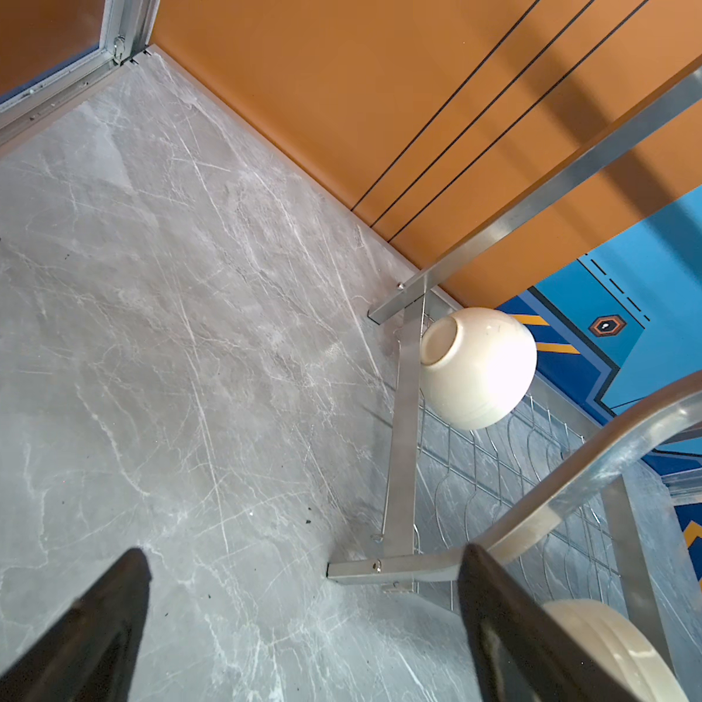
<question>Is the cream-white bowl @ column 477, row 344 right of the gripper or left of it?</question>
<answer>Right.</answer>
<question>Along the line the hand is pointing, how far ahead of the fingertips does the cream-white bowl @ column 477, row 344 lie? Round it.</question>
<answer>About 24 centimetres.</answer>
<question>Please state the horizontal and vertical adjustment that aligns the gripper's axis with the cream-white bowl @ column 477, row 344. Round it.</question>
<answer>Right 15 centimetres / down 7 centimetres.</answer>
